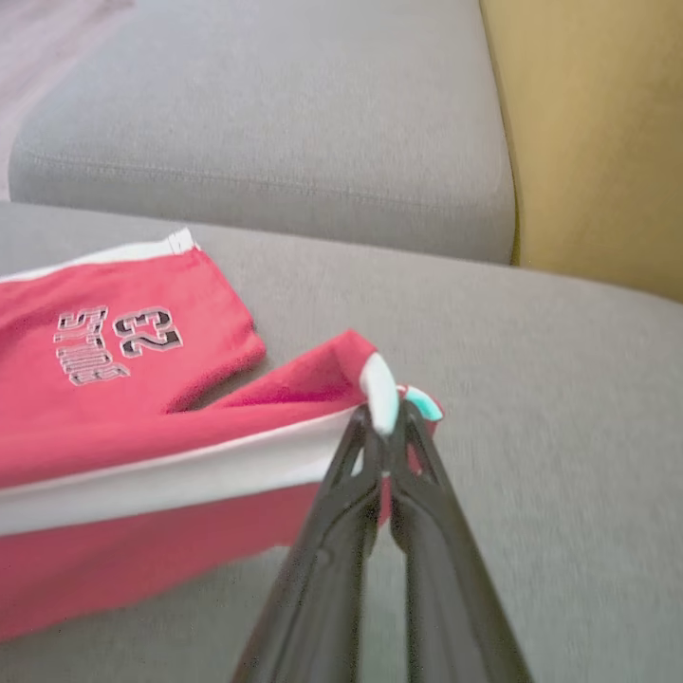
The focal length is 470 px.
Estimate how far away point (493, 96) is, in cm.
65.8
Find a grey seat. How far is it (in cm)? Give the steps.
Position in the image: (293, 117)
Opposite edges: (67, 77), (502, 133)
Size in the image = √((502 - 67)² + (133 - 77)²) = 439 px
True size ≈ 53.3 cm
Depth = focal length × true size / size in the image = 470 × 53.3 / 439 = 57.1 cm
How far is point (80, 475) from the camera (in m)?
0.136
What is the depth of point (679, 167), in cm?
36.6
